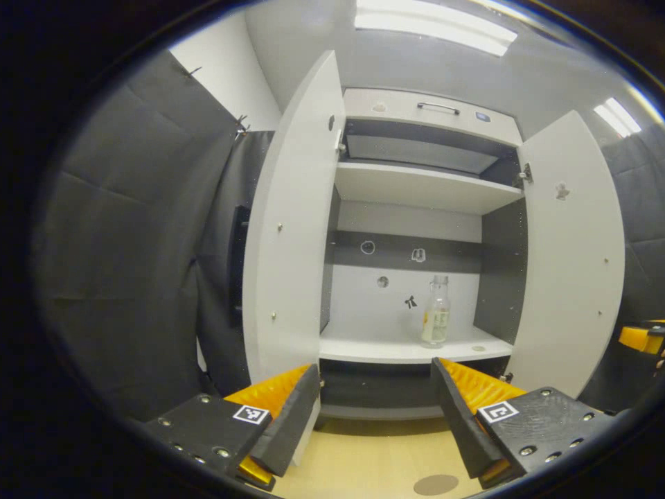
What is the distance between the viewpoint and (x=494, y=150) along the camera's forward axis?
0.461m

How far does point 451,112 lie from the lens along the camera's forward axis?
0.429 metres

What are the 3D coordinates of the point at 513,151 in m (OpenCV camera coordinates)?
(0.503, -0.333, 0.416)

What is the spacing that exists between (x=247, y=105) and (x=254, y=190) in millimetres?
1258

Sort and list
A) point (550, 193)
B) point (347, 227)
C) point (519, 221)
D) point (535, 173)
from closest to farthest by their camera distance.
point (550, 193)
point (535, 173)
point (519, 221)
point (347, 227)

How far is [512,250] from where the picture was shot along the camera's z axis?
456 mm

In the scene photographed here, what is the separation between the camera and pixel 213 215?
3.125 ft

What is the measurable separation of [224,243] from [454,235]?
954mm

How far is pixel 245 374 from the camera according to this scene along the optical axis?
0.832m

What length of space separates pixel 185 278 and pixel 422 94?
1.148m

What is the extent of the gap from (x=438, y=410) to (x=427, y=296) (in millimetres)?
429

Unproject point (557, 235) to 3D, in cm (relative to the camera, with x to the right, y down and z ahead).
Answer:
(44.7, -3.6, 27.1)

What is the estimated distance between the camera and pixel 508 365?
349 mm

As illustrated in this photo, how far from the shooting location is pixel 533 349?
11.12 inches

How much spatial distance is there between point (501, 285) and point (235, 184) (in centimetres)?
120.6

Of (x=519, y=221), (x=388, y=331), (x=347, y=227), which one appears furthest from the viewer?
(x=347, y=227)

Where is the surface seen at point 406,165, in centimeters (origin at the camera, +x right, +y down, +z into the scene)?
(25.9, -34.7, 71.6)

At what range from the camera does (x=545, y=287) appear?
297mm

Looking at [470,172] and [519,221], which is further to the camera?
[470,172]

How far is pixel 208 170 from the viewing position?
0.916 metres

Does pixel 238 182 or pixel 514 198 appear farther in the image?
pixel 238 182

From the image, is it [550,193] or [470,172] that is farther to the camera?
[470,172]

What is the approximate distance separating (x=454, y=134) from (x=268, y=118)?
7.001 feet
